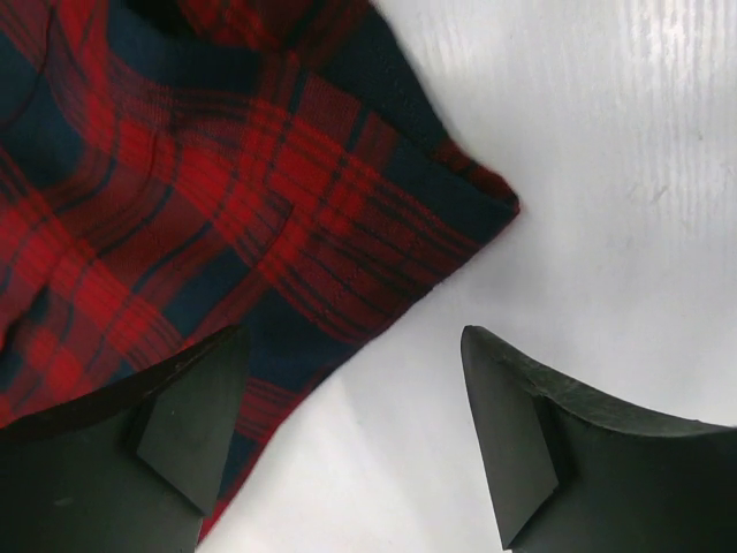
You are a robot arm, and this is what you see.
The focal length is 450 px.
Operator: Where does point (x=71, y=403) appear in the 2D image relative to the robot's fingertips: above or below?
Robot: Below
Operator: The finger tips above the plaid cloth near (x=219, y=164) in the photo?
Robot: No
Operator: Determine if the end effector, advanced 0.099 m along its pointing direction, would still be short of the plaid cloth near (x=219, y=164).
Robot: No
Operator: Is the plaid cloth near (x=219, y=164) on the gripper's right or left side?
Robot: left
